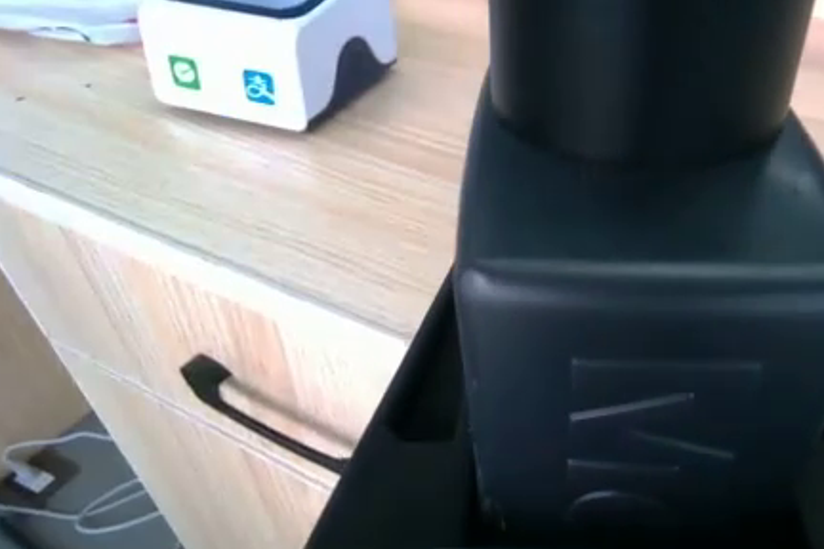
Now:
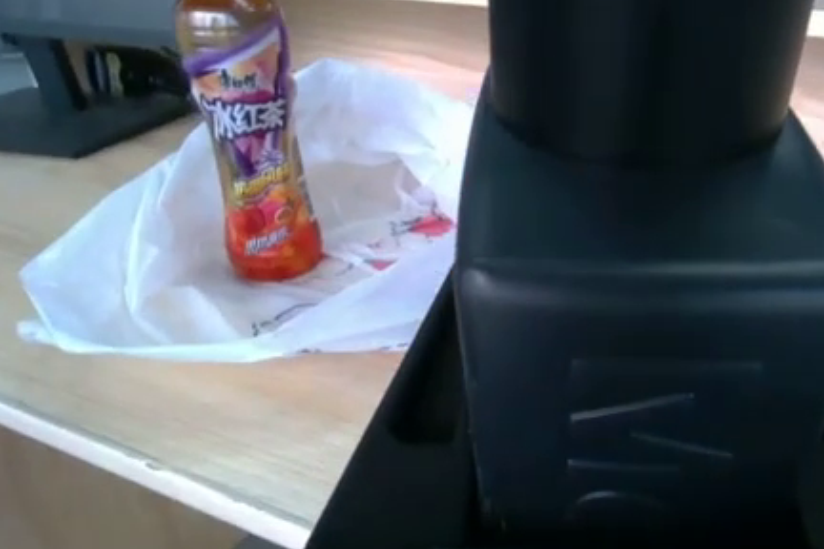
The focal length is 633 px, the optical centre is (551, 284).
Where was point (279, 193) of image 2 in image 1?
out of view
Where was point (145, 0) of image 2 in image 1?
out of view
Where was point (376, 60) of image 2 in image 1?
out of view
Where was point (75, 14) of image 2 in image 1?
out of view
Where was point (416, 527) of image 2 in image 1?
on the gripper
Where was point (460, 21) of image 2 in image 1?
out of view
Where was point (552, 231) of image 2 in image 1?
on the gripper
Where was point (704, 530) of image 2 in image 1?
on the gripper
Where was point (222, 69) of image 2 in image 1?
out of view
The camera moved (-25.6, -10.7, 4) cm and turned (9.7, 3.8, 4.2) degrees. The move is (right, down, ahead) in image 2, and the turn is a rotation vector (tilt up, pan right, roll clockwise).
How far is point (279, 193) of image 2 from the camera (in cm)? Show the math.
Match in image 1: out of view, so can't triangulate
Depth by eye ≈ 41.9 cm
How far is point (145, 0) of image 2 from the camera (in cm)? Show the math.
Match in image 1: out of view, so can't triangulate
Depth by eye ≈ 63.9 cm
